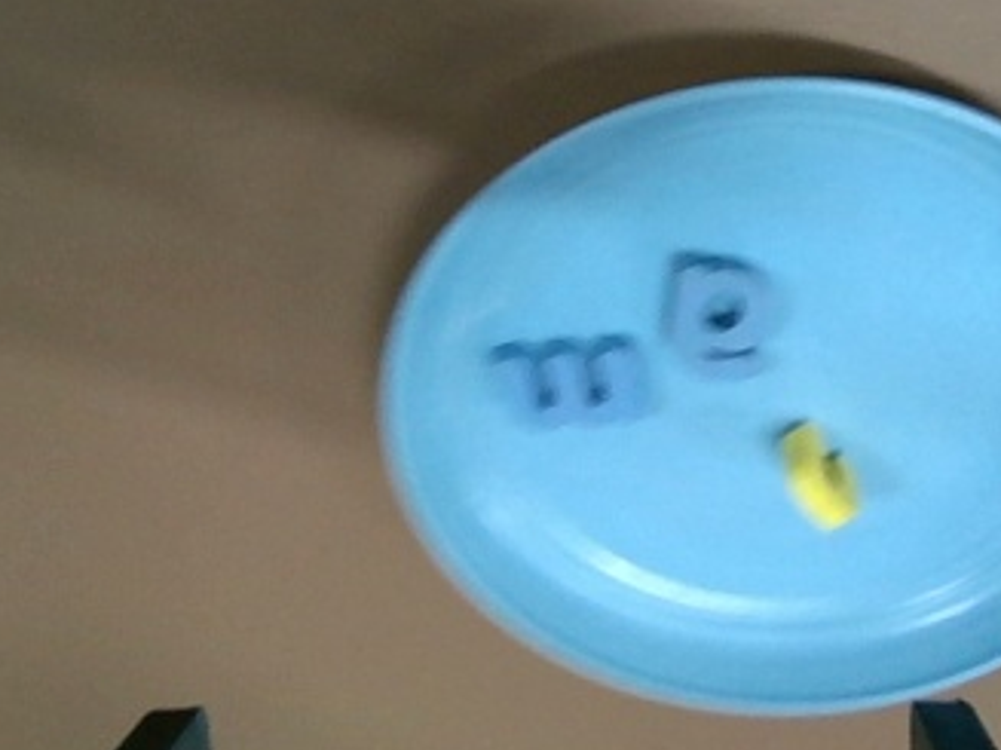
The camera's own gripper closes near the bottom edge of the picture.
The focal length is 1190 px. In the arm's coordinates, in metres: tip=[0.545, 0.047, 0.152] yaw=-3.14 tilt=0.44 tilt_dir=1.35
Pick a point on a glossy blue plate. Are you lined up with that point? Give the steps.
Glossy blue plate: pixel (742, 261)
Spot straight below the gripper: (653, 228)
Error right in the picture ≈ 0.022 m
Error up in the picture ≈ -0.008 m
Picture right, in the arm's axes = (cos(yaw), sin(yaw)) = (cos(-3.14), sin(-3.14)) = (-1.000, -0.002)
Picture up, in the arm's axes = (-sin(yaw), cos(yaw)) = (0.002, -1.000)
Move = error right × picture right + error up × picture up = 0.022 × (-1.000, -0.002) + (-0.008) × (0.002, -1.000) = (-0.022, 0.008) m
Goal = tip + move = (0.545, 0.047) + (-0.022, 0.008) = (0.523, 0.055) m
Length of the move = √((-0.022)² + 0.008²) = 0.023 m
Lined up (within 0.02 m)? 0.023 ≥ 0.02, so no
